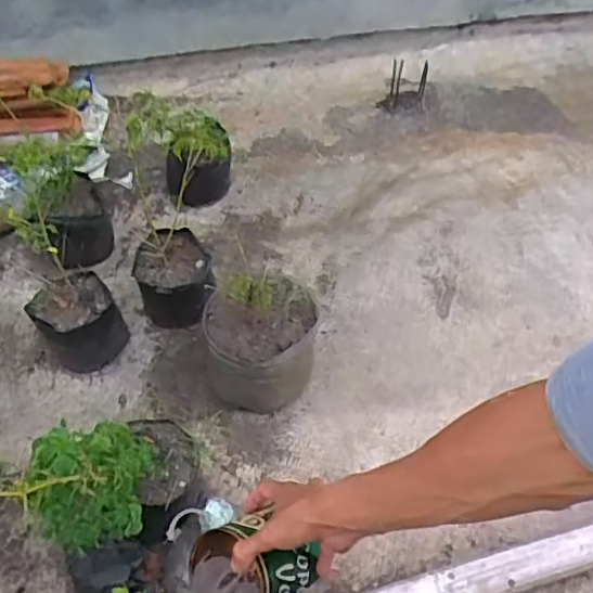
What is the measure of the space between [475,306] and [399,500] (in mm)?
1257

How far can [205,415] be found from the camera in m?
1.425

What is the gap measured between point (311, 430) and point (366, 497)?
929 mm

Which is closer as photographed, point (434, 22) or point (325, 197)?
point (325, 197)

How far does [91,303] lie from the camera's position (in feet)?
4.718

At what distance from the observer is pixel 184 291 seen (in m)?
1.623

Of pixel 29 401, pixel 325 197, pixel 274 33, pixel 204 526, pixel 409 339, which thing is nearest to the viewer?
pixel 204 526

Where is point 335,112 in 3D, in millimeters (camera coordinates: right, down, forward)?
(135, -637, 2190)

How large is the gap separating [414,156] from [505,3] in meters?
0.698

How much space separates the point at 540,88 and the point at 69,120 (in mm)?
1617

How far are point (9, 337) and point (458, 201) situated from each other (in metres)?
1.312

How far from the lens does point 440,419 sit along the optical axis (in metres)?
1.425

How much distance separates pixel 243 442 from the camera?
1398 mm

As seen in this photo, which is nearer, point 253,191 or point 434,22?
point 253,191

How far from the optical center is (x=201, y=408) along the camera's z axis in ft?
4.736

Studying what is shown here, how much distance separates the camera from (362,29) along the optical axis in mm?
2203

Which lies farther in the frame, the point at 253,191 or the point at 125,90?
the point at 125,90

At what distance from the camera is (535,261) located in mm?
1777

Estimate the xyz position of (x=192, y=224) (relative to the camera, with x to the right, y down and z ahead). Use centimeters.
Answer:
(-30.4, -20.9, 185.2)

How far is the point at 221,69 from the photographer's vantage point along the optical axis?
7.192ft

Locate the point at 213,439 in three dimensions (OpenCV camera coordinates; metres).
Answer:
(-0.183, 0.314, 1.393)

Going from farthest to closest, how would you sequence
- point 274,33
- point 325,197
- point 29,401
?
point 274,33 → point 325,197 → point 29,401

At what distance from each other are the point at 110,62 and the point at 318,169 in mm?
828
